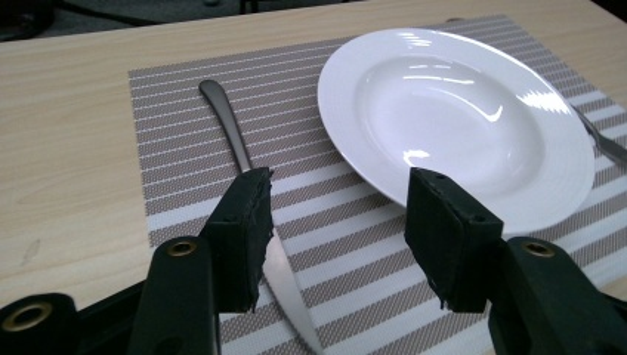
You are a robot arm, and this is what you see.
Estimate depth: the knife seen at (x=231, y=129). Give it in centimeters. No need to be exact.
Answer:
around 24cm
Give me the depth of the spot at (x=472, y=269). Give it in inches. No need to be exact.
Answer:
around 3in
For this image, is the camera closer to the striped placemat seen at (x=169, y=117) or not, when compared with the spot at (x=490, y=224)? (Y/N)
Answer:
N
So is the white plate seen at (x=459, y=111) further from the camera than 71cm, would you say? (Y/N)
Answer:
N
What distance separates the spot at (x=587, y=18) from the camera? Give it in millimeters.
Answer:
around 430mm
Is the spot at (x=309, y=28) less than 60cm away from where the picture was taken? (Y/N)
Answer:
Y
